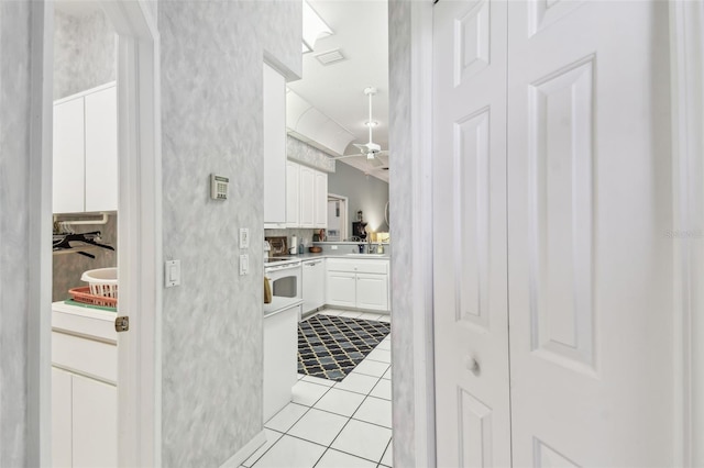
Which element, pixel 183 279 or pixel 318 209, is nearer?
pixel 183 279

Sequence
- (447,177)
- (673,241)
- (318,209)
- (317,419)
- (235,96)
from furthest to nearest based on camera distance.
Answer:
(318,209) → (317,419) → (235,96) → (447,177) → (673,241)

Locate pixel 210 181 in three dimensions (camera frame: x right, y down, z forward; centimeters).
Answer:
(-71, -26, 164)

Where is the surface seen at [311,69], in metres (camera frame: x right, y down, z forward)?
(-0.48, -1.96, 3.88)

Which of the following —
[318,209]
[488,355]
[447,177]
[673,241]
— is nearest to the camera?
[673,241]

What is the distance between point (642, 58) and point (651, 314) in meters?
0.43

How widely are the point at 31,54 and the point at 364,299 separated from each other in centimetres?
470

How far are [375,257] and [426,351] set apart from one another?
3.90m

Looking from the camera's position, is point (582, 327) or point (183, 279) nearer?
point (582, 327)

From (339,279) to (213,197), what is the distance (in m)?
3.68

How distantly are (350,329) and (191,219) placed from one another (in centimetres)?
312

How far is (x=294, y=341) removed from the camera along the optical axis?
2.53 metres

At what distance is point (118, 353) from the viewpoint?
1.34m

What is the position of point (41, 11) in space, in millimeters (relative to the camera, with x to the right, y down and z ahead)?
(-490, -351, 513)

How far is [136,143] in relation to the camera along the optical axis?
132cm

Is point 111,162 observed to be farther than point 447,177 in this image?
Yes

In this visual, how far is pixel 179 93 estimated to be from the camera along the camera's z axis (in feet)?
4.80

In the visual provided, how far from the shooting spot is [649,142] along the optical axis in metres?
0.54

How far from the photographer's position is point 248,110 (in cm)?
189

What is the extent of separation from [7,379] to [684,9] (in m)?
1.11

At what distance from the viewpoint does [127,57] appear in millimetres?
1302

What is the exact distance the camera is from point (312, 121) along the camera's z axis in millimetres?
5207

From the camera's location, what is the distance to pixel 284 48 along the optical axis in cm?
223
